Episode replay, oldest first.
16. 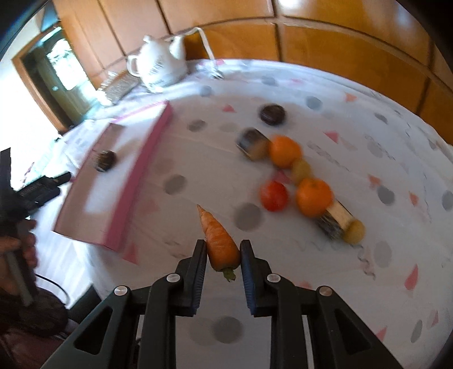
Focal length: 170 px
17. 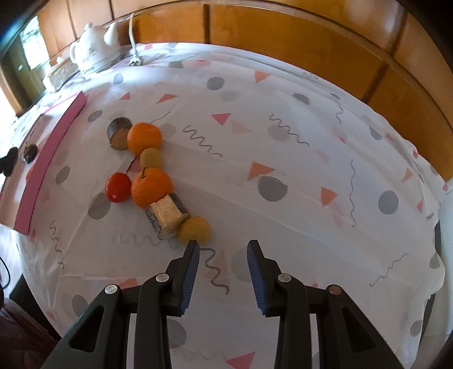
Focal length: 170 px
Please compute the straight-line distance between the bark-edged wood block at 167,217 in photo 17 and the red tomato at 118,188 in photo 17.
0.065m
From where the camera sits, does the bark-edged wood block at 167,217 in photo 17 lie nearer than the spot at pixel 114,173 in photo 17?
yep
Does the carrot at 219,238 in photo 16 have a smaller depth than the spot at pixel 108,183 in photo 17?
yep
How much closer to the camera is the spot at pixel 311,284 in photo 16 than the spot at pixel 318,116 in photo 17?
0.077m
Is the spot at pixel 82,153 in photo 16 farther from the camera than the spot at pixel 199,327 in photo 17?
yep
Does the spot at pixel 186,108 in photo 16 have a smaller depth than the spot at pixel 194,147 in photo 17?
nope
